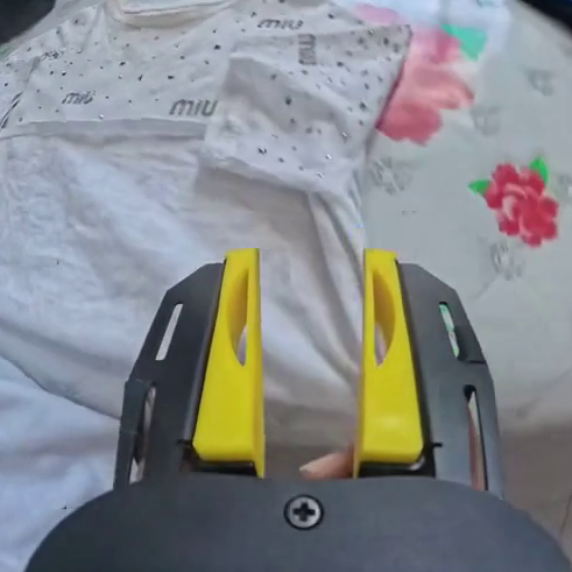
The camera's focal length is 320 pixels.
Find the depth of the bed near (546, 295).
about 0.212 meters
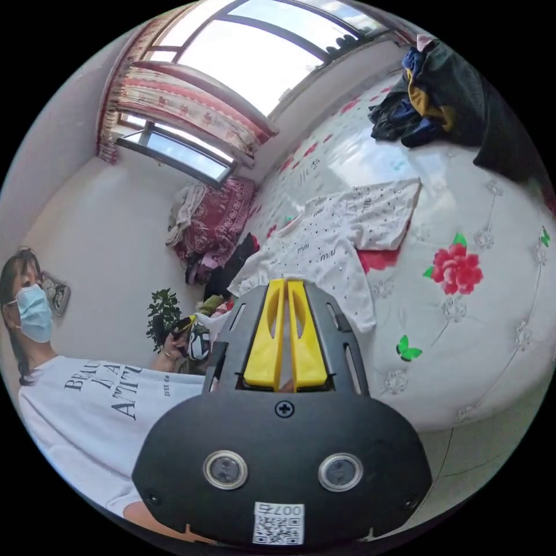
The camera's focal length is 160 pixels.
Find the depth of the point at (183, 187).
about 1.440 meters
